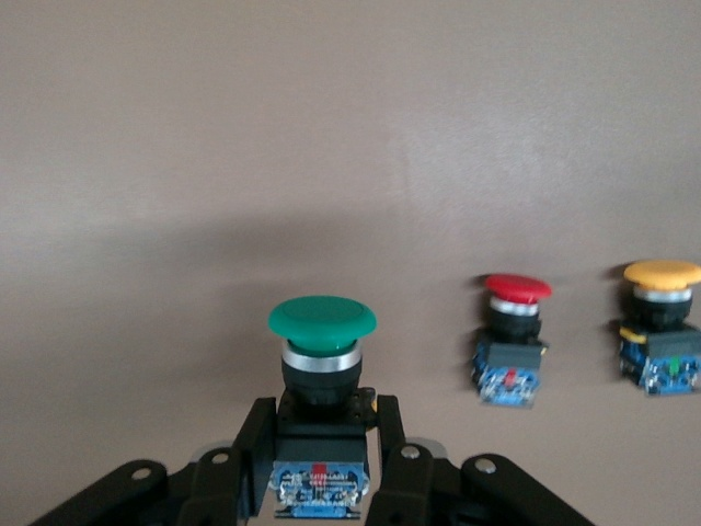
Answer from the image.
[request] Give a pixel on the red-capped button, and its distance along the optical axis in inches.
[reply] [512, 340], 10 in
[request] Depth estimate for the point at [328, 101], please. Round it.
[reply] 10 in.
